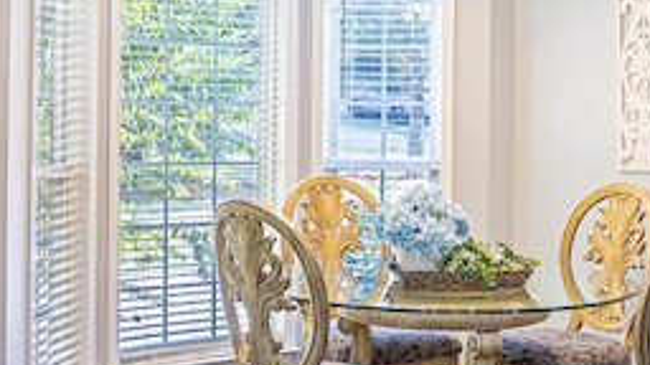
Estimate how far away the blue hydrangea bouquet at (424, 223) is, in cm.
384.2
